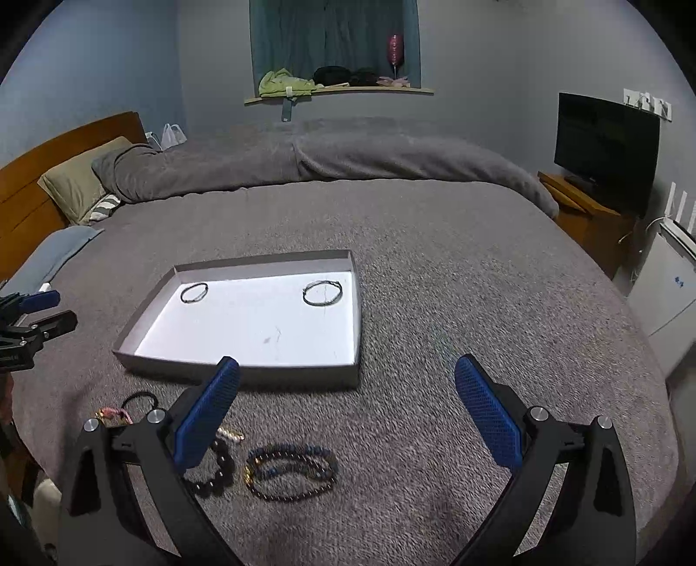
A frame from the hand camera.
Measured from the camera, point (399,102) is 185.6 centimeters away.
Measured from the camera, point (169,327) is 31.0 centimeters away.
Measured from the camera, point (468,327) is 27.0 centimeters away.
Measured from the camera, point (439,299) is 31.1 centimeters away.
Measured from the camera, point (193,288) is 37.6 centimeters away.
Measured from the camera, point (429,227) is 47.4 centimeters away.
